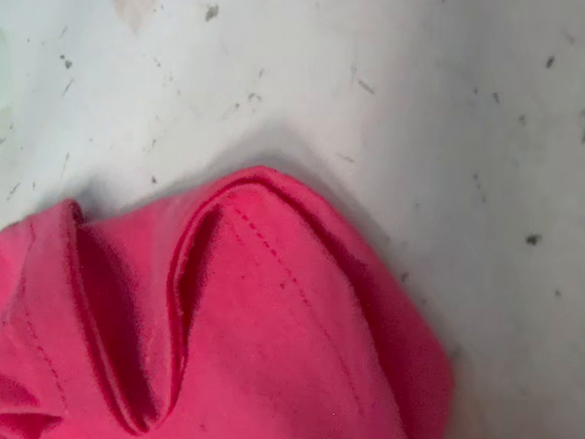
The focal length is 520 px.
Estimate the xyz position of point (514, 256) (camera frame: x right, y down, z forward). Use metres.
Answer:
(0.040, 0.006, 0.087)

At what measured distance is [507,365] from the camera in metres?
0.09

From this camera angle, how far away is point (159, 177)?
16.4 cm

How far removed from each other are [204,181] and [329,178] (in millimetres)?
44

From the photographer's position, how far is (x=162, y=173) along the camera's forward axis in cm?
16.3

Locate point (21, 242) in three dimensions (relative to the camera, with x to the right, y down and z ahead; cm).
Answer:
(-8.7, 0.8, 20.2)

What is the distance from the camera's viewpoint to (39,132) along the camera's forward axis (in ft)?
0.72

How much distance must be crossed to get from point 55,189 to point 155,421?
10.0 centimetres

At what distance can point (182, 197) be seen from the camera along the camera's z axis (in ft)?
0.48

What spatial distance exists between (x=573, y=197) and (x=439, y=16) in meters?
0.04

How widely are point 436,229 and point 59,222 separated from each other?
119mm

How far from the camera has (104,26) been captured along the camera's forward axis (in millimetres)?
192

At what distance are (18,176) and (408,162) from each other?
0.583ft

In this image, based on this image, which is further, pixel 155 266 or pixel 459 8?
pixel 155 266

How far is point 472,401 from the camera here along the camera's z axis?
9.1 cm

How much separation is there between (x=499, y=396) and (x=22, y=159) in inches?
7.98

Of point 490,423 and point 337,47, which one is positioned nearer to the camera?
point 490,423

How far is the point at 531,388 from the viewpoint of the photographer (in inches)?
3.26

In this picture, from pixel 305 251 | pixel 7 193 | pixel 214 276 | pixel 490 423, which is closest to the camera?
pixel 490 423

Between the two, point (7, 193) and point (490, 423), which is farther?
point (7, 193)

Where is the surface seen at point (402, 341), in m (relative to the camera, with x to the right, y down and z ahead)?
(0.022, 0.023, 0.099)

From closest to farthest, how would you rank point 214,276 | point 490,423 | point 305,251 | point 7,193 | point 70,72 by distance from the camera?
point 490,423, point 305,251, point 214,276, point 70,72, point 7,193

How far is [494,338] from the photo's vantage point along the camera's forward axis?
0.290 ft
